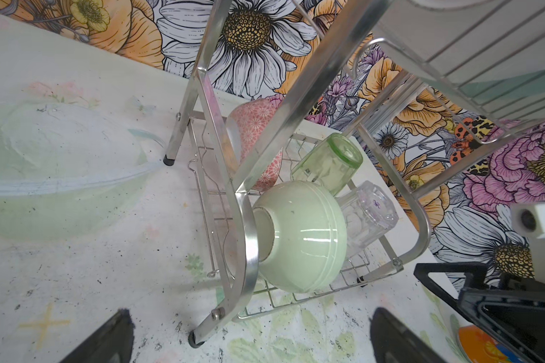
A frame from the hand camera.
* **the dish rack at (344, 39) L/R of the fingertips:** right
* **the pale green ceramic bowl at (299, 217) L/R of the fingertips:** right
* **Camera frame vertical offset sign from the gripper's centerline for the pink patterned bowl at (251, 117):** up
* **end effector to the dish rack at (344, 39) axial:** 65 mm
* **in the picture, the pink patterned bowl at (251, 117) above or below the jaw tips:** above
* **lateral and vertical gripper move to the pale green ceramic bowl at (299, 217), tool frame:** 45 mm to the right; 37 mm down
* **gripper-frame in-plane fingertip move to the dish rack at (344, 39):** 43 mm to the right; 94 mm up
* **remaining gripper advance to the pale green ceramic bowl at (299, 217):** 127 mm
